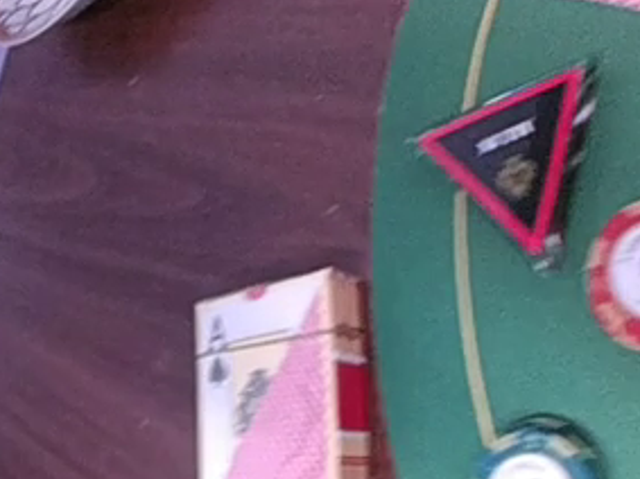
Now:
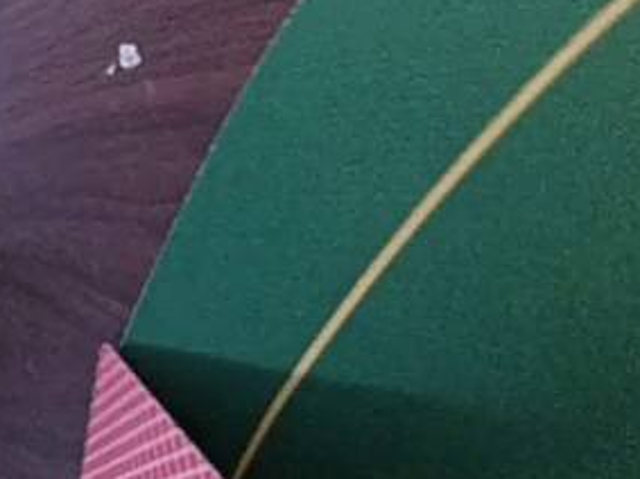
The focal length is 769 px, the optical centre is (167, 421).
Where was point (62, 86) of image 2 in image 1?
out of view
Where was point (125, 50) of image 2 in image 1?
out of view
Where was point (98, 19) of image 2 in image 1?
out of view
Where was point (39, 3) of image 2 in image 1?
out of view
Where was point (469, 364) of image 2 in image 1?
out of view
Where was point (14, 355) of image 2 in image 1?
out of view
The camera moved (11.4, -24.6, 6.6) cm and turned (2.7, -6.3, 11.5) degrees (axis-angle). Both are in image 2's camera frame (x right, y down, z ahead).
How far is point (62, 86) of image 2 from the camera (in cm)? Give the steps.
Same point in image 1: out of view, so can't triangulate
Depth ≈ 15.5 cm
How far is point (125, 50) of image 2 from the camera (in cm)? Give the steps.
Same point in image 1: out of view, so can't triangulate
Depth ≈ 13.4 cm
